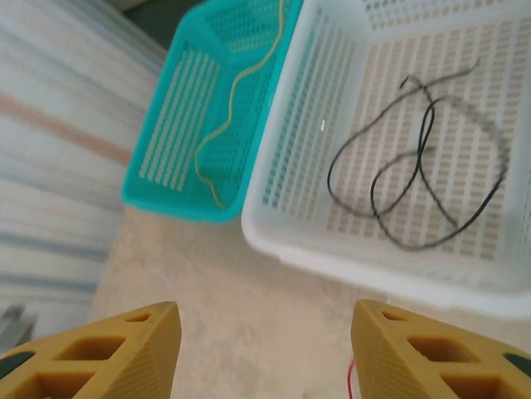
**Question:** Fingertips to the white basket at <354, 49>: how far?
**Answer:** 42.5 cm

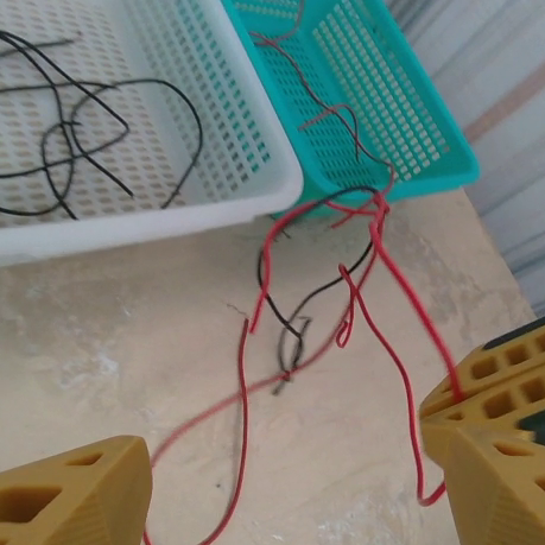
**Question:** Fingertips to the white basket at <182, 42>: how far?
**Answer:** 41.7 cm

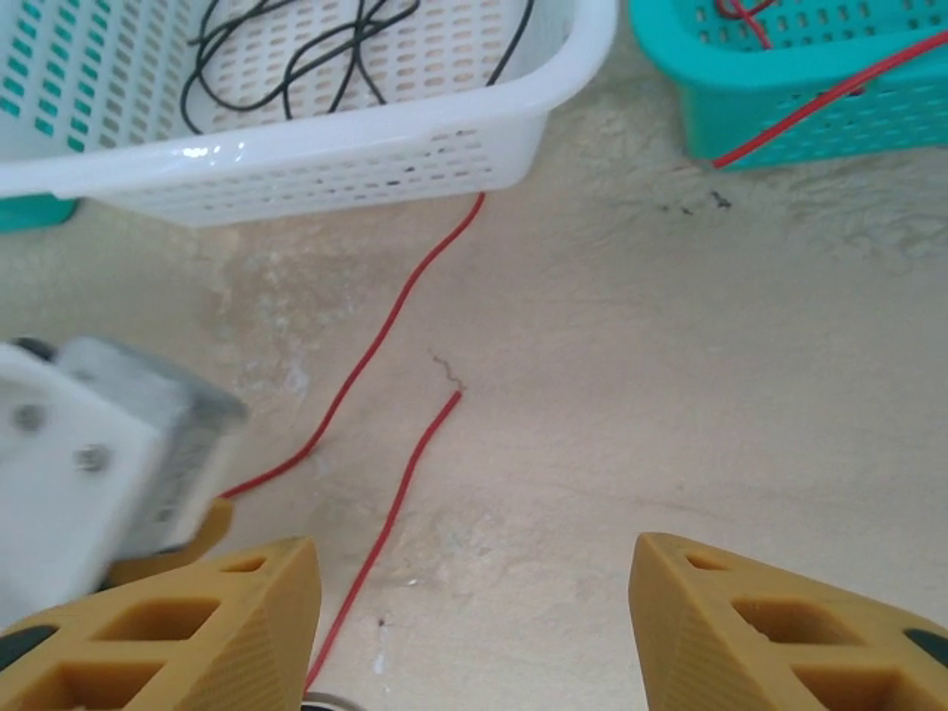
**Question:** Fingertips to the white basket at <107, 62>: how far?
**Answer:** 32.5 cm

